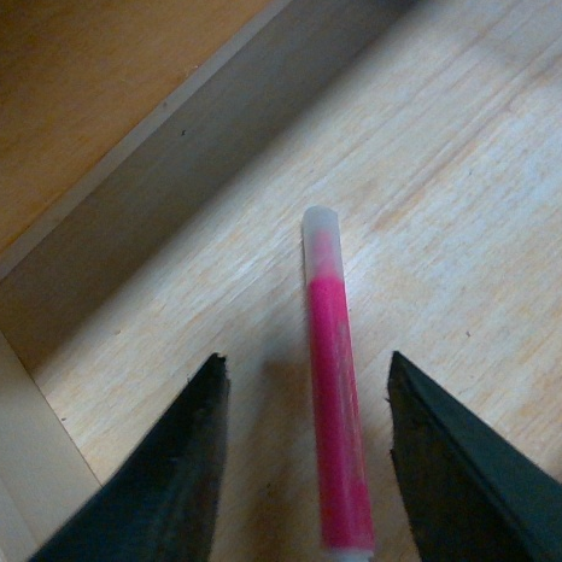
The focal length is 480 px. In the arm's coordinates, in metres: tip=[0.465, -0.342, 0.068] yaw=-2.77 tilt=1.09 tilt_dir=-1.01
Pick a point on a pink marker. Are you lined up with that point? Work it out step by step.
Pink marker: at (335, 440)
Where the gripper would land if lowered vertically: (344, 446)
Offset right in the image ~ -0.002 m
Offset up in the image ~ 0.002 m
Image right, in the arm's axes = (cos(yaw), sin(yaw)) = (cos(-2.77), sin(-2.77)) = (-0.932, -0.363)
Image up, in the arm's axes = (-sin(yaw), cos(yaw)) = (0.363, -0.932)
Move = offset right * image right + offset up * image up = -0.002 * (-0.932, -0.363) + 0.002 * (0.363, -0.932) = (0.003, -0.001) m
New position = tip + move = (0.465, -0.342) + (0.003, -0.001) = (0.468, -0.343) m
Distance to move = sqrt(0.003**2 + (-0.001)**2) = 0.003 m
Lined up (within 0.02 m)? 0.003 < 0.02, so yes
